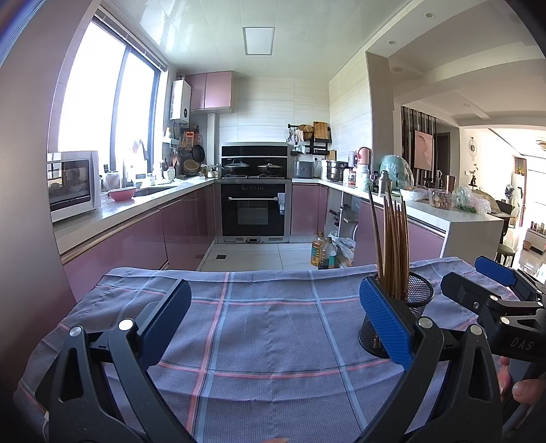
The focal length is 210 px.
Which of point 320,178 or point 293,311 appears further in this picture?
point 320,178

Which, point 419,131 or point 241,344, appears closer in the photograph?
point 241,344

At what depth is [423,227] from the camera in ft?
2.48

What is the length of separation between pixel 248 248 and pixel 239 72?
7.880 ft

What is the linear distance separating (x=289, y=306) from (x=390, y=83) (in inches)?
90.20

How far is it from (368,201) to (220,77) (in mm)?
2465

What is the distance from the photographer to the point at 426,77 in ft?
5.72

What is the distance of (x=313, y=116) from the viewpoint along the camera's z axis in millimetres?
2819

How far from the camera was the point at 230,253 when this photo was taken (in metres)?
2.30

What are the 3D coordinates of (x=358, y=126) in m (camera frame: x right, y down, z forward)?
(0.893, -0.999, 1.960)

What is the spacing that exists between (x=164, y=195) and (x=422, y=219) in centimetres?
132.5

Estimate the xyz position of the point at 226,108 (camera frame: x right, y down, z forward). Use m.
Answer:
(-0.649, -1.479, 2.463)

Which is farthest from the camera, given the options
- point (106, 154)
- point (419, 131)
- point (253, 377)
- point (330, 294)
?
point (419, 131)

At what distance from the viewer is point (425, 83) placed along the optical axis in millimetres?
1894

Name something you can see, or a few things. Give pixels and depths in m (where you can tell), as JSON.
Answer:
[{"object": "oven", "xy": [253, 208], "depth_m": 2.499}, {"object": "cup", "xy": [418, 300]}, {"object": "chopsticks", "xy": [392, 245], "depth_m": 0.264}]

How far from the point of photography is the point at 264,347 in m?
0.25

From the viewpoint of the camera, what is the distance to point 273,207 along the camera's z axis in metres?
2.51

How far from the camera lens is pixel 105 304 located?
26.2cm
